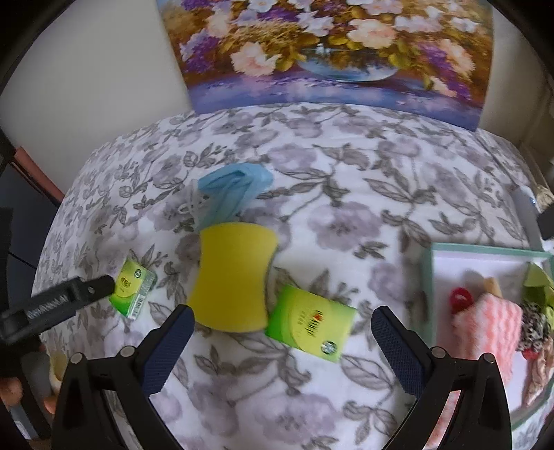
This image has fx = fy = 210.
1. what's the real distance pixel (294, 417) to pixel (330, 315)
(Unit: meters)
0.103
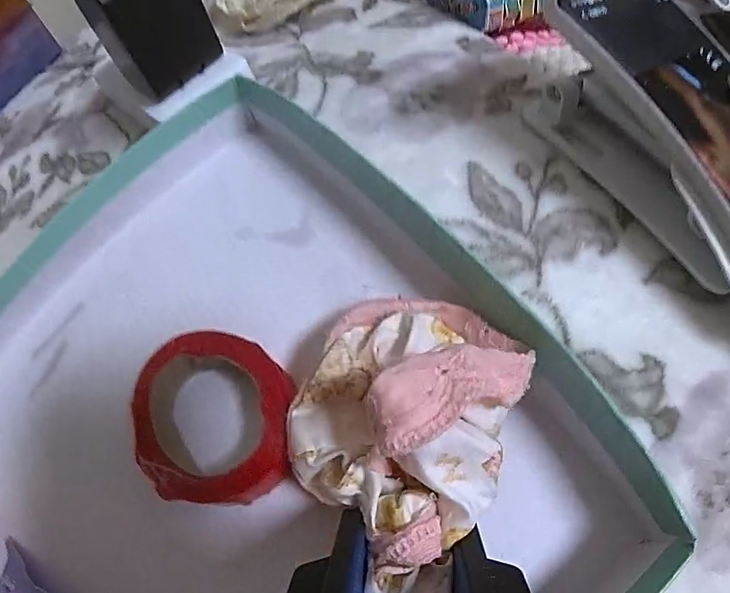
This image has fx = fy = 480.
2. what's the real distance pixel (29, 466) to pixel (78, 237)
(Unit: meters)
0.098
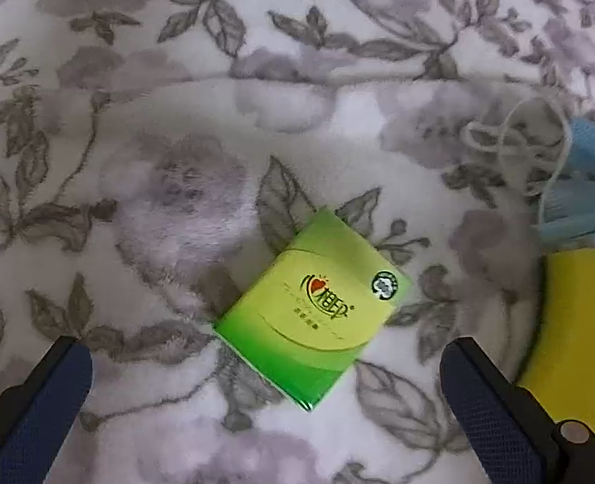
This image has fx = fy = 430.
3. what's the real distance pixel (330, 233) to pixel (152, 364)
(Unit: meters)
0.087
